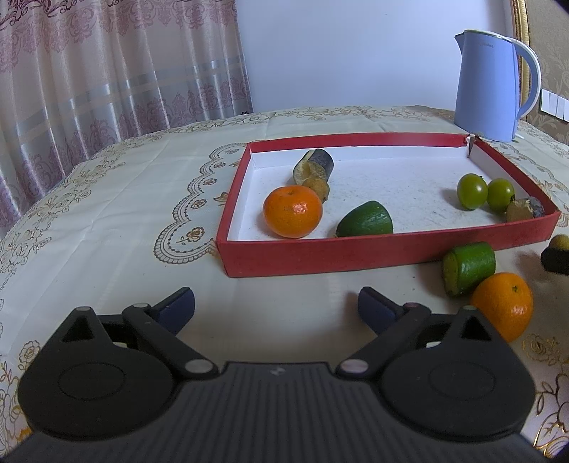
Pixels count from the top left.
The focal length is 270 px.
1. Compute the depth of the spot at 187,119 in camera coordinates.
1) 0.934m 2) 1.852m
1)
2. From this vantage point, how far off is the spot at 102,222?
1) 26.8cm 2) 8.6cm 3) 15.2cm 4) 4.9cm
1)
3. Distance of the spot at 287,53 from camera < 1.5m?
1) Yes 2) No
1)
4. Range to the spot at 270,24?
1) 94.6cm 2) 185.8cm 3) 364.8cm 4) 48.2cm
1)
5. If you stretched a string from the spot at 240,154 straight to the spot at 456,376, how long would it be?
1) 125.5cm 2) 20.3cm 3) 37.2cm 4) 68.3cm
3)
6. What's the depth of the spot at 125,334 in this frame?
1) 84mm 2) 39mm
1)
